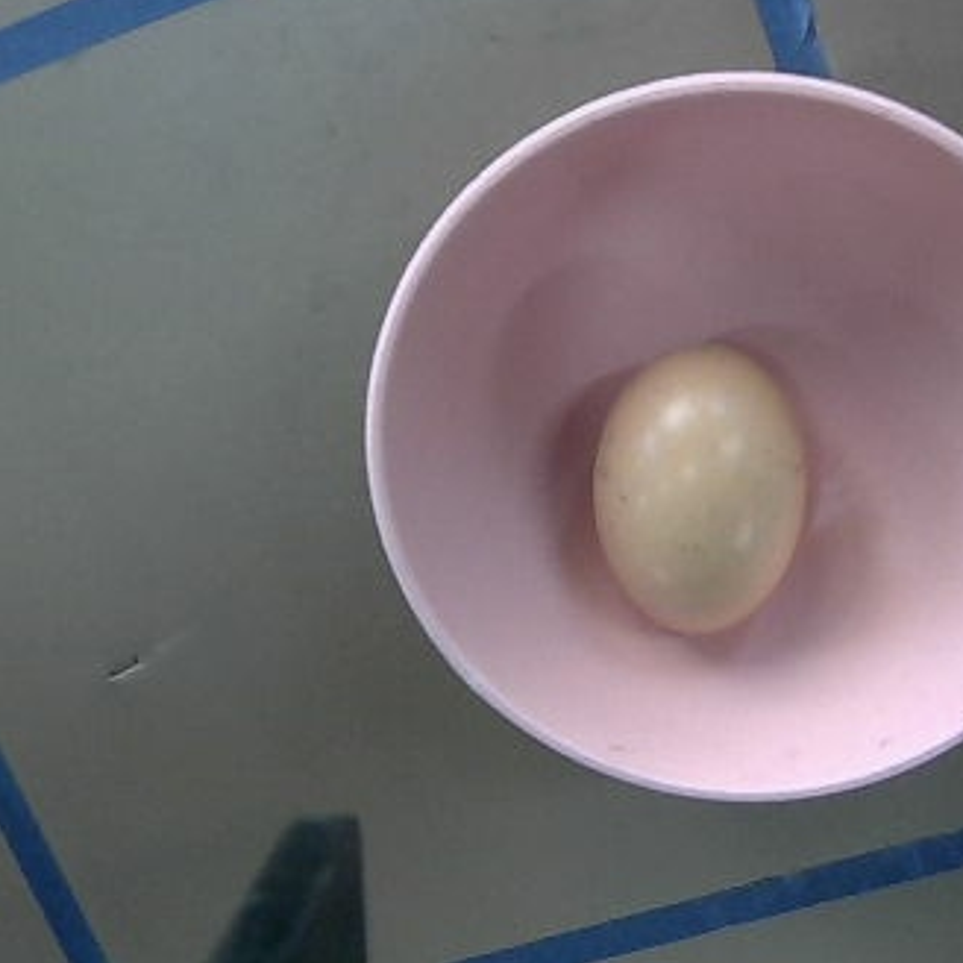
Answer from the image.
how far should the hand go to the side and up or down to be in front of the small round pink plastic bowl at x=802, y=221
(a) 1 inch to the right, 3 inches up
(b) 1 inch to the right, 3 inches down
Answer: (a)
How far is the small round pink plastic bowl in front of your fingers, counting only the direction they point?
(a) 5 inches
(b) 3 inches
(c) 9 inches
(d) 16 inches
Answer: (a)
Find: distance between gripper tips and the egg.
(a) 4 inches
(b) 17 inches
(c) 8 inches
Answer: (a)
